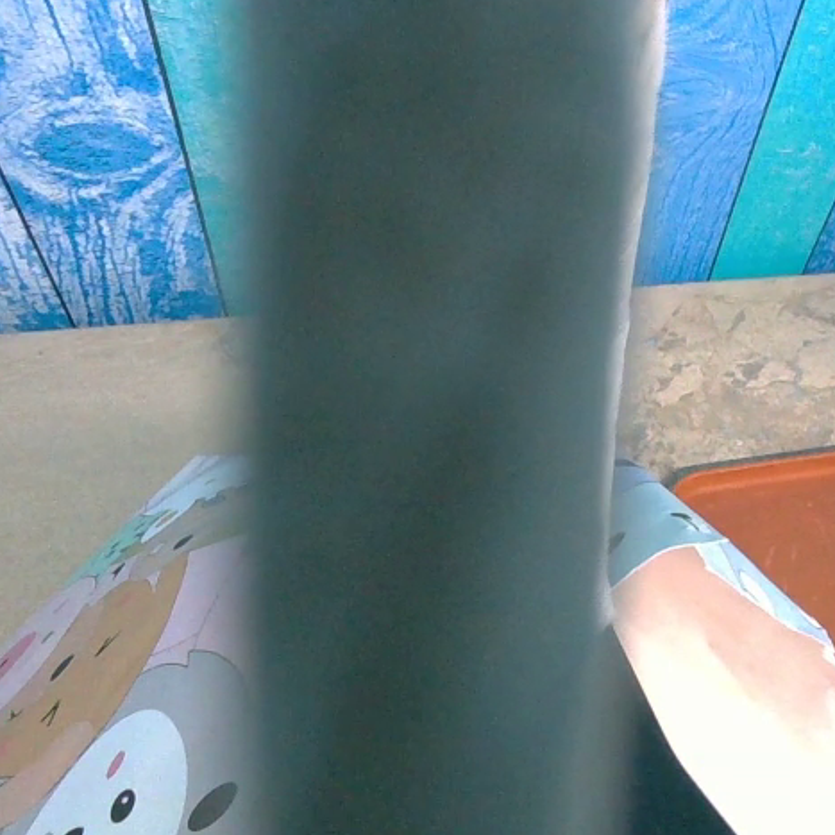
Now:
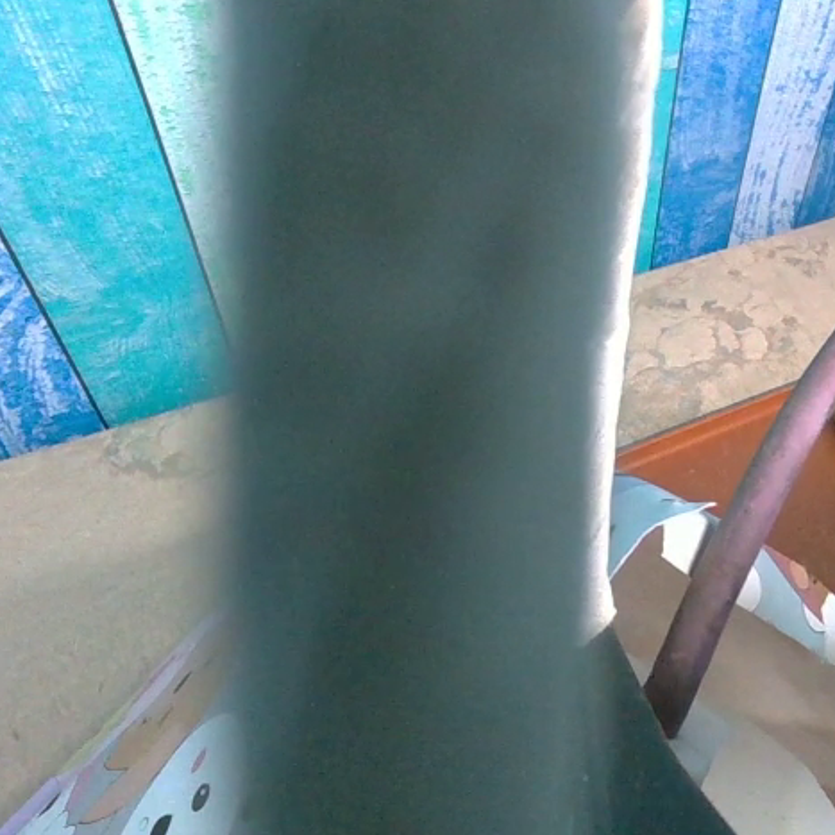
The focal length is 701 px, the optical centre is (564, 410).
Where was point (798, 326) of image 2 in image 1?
out of view
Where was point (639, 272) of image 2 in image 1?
[788, 274]
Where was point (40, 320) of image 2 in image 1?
[188, 194]
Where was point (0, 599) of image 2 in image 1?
[99, 463]
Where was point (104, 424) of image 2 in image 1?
[225, 310]
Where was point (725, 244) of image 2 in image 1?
out of view
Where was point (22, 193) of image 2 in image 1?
[199, 62]
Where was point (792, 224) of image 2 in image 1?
out of view
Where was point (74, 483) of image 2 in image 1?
[186, 364]
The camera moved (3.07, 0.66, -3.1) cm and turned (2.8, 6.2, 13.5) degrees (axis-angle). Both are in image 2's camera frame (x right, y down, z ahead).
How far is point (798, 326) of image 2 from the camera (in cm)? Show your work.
In image 1: out of view, so can't triangulate
Estimated depth: about 60.5 cm
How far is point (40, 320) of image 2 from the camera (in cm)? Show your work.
In image 1: (188, 194)
Lens distortion: too large to triangulate
Estimated depth: about 43.0 cm
